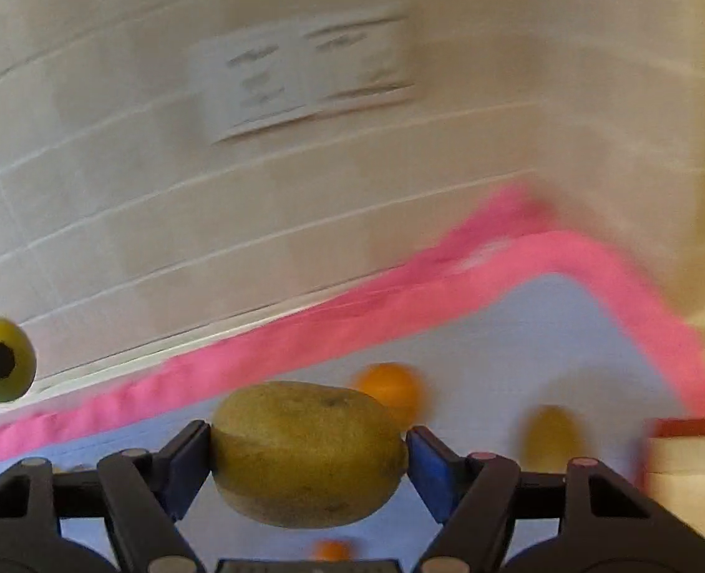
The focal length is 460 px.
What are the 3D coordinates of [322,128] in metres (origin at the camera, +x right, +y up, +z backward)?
(-0.023, 0.131, -0.370)

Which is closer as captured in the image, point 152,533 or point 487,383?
point 152,533

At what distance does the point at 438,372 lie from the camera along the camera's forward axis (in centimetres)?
39.0

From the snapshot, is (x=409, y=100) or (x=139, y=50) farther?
(x=409, y=100)

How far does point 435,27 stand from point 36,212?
0.371 metres

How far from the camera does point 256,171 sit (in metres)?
0.374

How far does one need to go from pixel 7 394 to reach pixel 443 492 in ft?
0.724

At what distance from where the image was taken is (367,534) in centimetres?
28.5

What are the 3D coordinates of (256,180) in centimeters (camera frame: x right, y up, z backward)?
(-7.9, 9.0, -37.9)

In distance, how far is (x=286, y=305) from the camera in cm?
45.5

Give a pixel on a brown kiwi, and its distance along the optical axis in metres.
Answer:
[306,453], 0.108 metres

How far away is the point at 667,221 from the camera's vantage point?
0.308m

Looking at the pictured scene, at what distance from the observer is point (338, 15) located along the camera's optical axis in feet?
1.042

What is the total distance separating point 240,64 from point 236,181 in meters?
0.099

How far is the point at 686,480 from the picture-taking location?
0.827ft

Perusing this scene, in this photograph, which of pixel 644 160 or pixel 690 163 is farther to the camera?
pixel 644 160

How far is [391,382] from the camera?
336 mm

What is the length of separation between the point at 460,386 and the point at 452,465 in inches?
11.62
